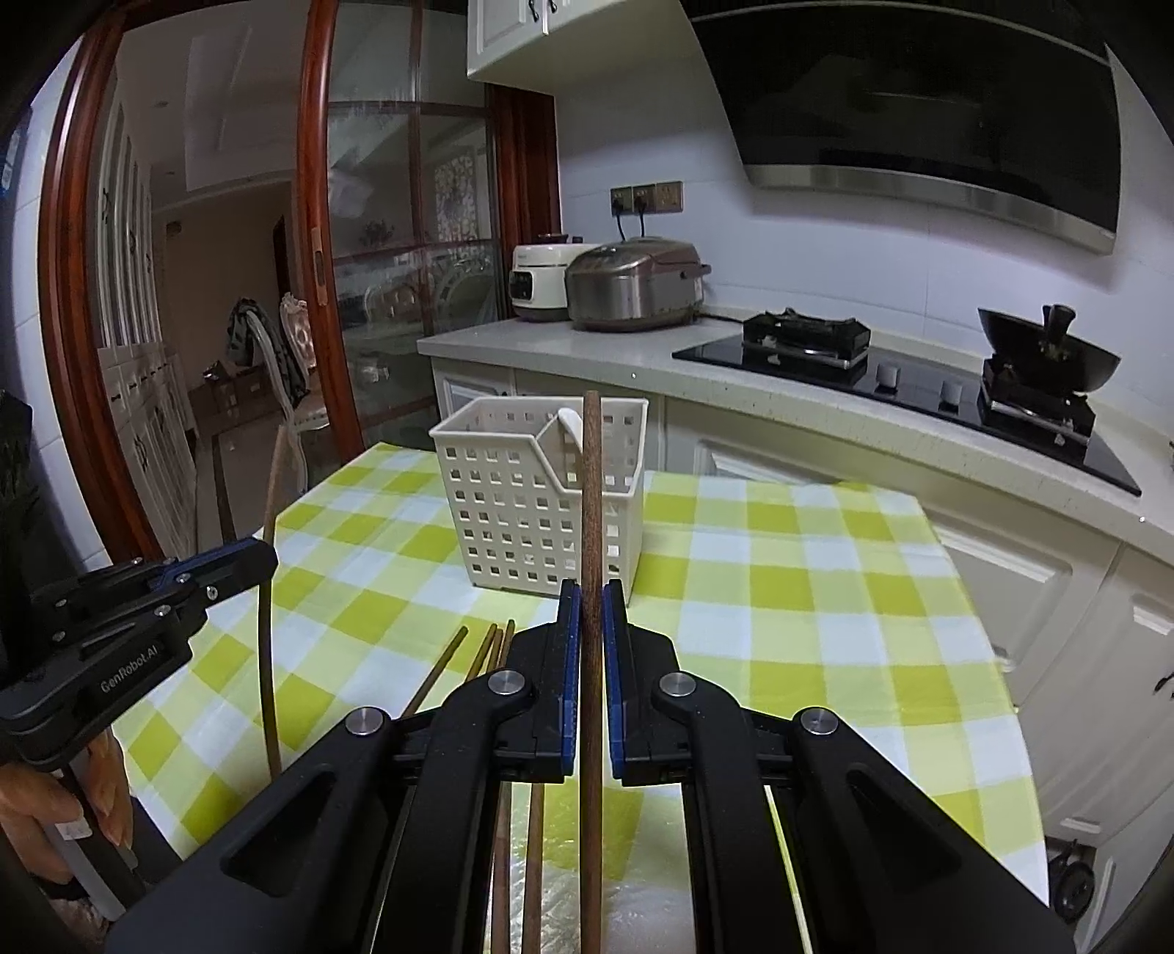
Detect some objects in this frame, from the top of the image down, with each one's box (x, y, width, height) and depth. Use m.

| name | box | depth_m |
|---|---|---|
| silver rice cooker | [508, 236, 88, 85] | 1.136 |
| silver rice cooker | [566, 237, 145, 94] | 0.905 |
| white chair | [247, 313, 82, 182] | 1.969 |
| white plastic basket | [430, 396, 218, 201] | 0.319 |

